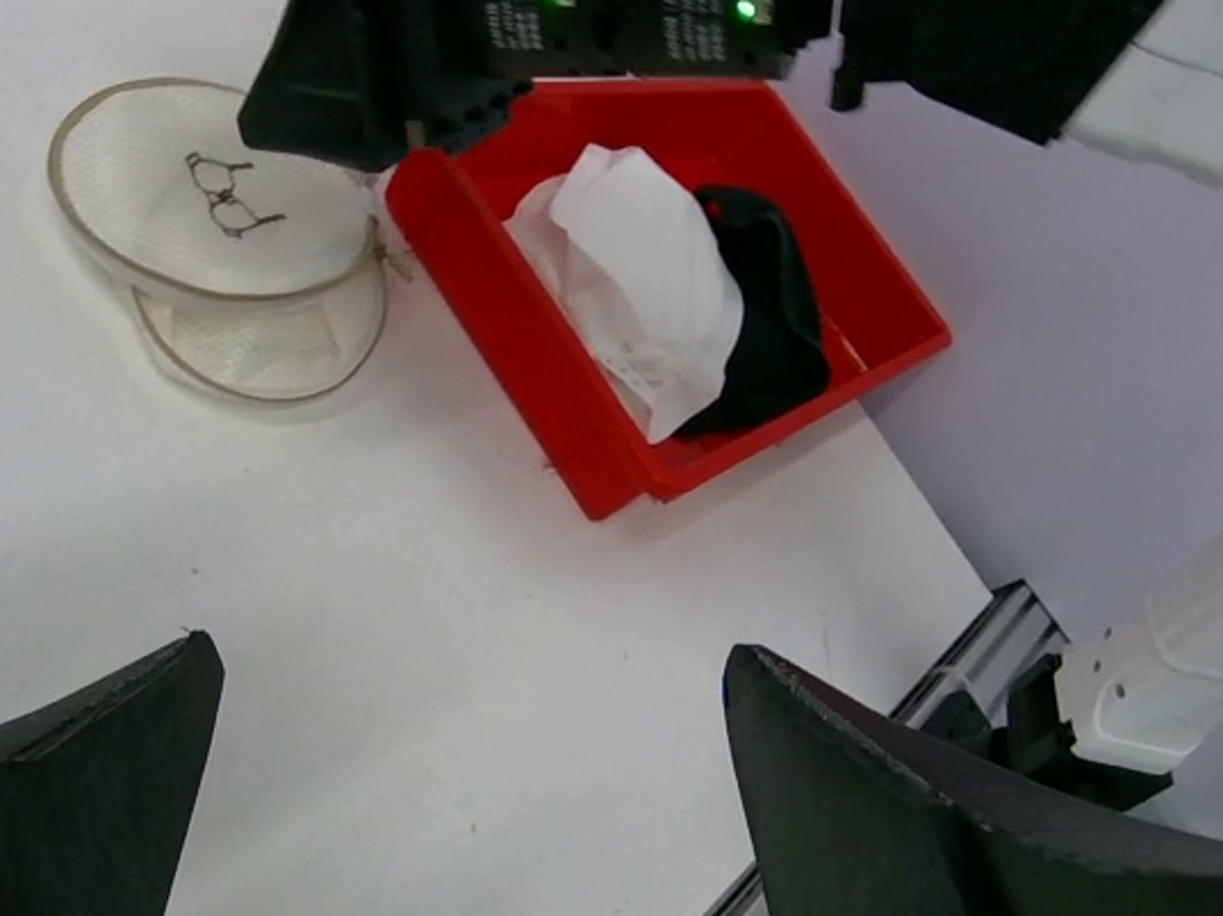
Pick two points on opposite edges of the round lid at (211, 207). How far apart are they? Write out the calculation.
Real span ≈ 15.3 cm
Edge pixels: (75, 108), (318, 286)
Apparent span = √((318 − 75)² + (286 − 108)²) = 301 px
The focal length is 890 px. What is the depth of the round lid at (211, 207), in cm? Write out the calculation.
Depth = focal length × real span ÷ apparent span = 890 × 15.3 ÷ 301 = 45.2 cm
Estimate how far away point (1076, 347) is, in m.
0.707
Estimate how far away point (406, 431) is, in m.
0.513
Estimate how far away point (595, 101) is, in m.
0.642
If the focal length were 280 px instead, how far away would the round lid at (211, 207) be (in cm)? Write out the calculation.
Depth = focal length × real span ÷ apparent span = 280 × 15.3 ÷ 301 = 14.2 cm
